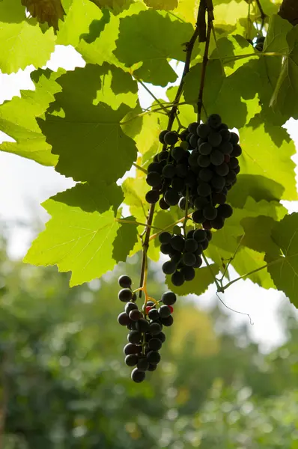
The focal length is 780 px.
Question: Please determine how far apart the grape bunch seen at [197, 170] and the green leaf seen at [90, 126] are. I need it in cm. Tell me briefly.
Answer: Somewhere around 12.7 centimeters.

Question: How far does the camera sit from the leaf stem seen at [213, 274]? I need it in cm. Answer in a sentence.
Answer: It's roughly 89.0 centimeters from the lens.

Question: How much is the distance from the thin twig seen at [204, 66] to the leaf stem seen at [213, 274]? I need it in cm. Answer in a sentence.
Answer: I'd say 23.3 centimeters.

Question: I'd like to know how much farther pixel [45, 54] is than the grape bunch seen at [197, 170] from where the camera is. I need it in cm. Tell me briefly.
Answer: 15.7 centimeters farther.

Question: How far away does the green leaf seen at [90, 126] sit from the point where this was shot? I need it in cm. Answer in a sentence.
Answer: I'd estimate 84.3 centimeters.

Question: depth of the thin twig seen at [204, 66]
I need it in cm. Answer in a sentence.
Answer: It's about 85.3 centimeters away.

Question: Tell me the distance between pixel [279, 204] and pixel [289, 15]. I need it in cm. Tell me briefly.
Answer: Approximately 23.3 centimeters.

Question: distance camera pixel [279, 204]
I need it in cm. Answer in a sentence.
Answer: The camera is 98.5 centimeters from pixel [279, 204].

